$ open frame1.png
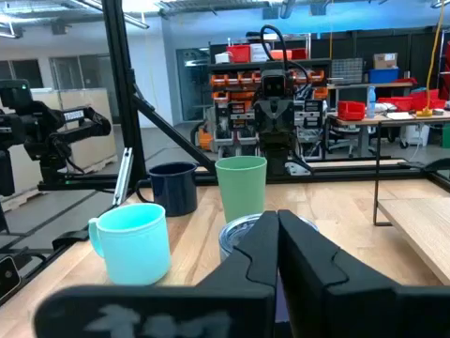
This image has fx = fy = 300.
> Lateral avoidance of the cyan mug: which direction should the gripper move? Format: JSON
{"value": "right"}
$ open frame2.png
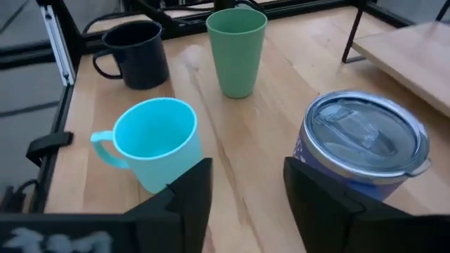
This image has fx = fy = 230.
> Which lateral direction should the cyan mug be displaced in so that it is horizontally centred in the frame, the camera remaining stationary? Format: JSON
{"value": "right"}
